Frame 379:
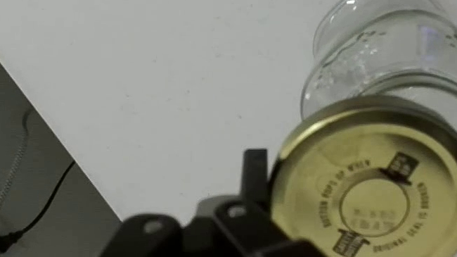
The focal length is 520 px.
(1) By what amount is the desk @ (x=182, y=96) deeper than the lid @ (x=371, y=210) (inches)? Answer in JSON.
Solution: {"result_in": 8.9}
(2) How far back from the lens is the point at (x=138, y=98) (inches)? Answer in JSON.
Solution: {"result_in": 15.6}
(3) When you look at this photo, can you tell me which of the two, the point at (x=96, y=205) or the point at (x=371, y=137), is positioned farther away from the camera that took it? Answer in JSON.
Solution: {"result": "point at (x=96, y=205)"}
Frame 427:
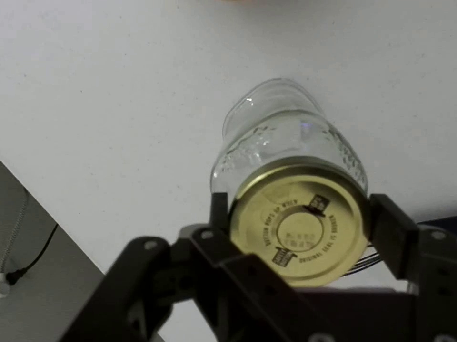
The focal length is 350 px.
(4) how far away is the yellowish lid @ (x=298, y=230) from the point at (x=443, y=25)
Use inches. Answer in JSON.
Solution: {"result_in": 9.0}
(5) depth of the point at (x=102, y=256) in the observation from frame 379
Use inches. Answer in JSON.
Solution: {"result_in": 4.2}
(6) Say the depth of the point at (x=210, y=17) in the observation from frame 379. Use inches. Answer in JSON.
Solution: {"result_in": 14.1}
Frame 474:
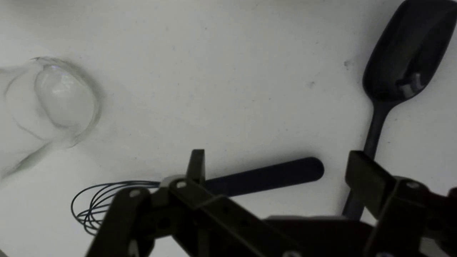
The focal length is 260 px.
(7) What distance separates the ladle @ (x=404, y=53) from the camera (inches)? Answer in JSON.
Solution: {"result_in": 7.9}
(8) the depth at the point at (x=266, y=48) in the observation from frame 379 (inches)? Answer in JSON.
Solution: {"result_in": 14.1}
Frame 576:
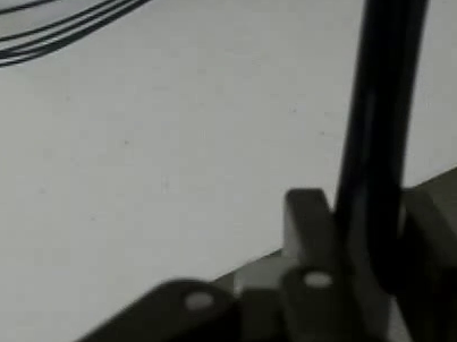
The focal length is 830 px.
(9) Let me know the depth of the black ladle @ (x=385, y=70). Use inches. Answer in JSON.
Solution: {"result_in": 5.5}
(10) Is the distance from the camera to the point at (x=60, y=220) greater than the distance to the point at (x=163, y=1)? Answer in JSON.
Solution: {"result": true}
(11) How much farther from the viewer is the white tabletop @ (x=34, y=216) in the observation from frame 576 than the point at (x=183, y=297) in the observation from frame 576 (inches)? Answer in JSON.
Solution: {"result_in": 13.1}
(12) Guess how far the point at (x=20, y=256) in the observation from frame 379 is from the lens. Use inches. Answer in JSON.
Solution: {"result_in": 32.9}
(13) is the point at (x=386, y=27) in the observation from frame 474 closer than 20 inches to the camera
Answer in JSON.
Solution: {"result": true}
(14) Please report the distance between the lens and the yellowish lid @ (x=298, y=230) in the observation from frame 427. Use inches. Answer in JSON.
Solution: {"result_in": 6.3}
